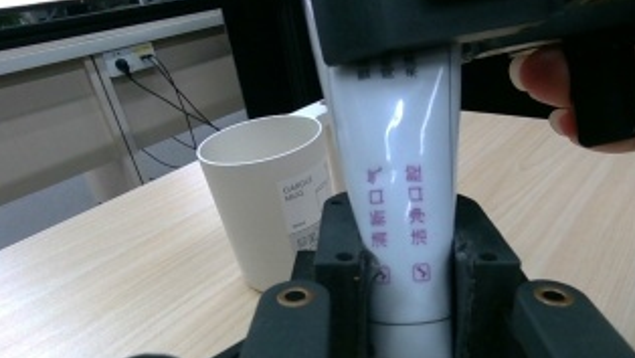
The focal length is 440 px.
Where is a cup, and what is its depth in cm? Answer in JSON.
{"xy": [271, 168], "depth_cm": 23.6}
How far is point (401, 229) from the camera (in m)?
0.082
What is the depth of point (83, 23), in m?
0.958
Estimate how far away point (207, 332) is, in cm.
26.2
